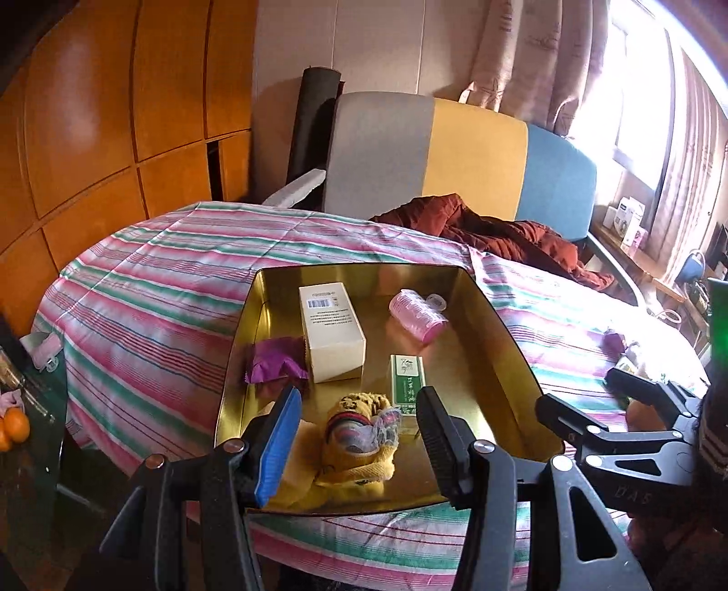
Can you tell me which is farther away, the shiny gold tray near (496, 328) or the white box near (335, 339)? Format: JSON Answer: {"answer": "shiny gold tray"}
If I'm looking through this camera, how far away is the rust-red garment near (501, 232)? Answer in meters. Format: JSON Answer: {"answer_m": 0.616}
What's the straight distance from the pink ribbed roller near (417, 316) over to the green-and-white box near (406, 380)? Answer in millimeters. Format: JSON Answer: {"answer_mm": 94}
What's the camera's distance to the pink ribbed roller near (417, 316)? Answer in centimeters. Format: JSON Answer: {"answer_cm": 31.2}
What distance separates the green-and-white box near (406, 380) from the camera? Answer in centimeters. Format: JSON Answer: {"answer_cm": 24.1}
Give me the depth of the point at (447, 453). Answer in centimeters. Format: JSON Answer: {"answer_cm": 7.6}
